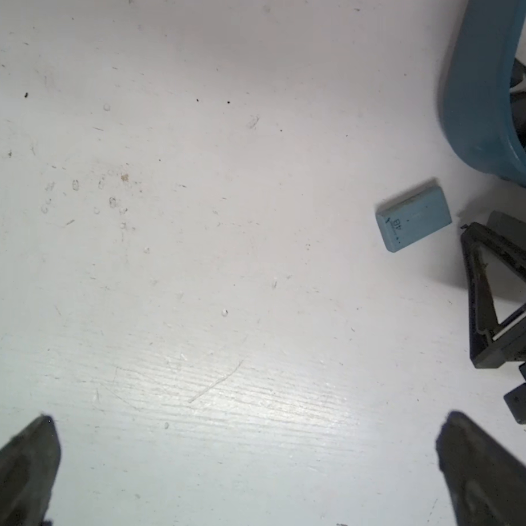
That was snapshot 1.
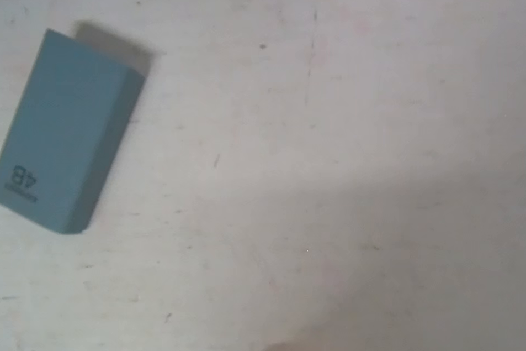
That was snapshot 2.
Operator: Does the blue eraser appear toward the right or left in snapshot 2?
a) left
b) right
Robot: a
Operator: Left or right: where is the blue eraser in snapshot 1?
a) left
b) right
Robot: b
